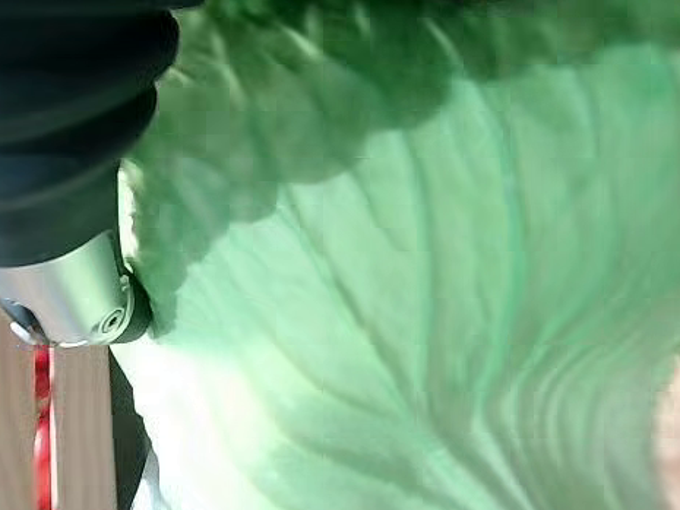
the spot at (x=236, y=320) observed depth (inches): 4.0
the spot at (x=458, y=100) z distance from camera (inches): 3.9
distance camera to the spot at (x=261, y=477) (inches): 4.2
